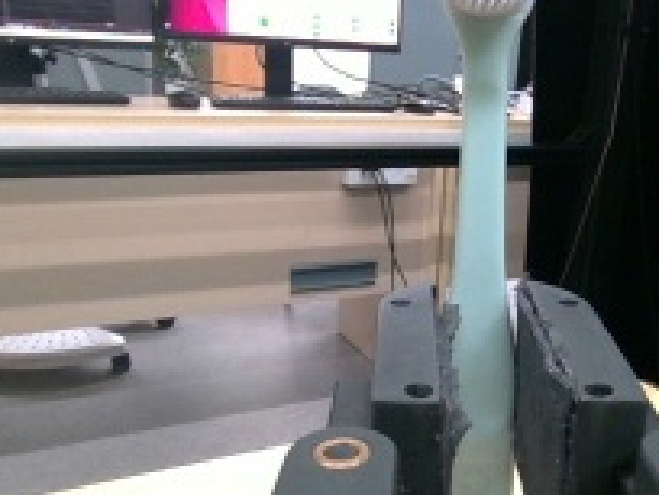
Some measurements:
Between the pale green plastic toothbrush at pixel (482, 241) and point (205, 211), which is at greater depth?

Point (205, 211)

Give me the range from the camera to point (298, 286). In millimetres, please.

1688 millimetres

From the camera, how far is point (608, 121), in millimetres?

1403 millimetres

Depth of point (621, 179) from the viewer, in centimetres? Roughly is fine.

145 centimetres

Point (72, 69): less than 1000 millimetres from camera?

Nope

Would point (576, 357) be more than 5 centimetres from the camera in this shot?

Yep

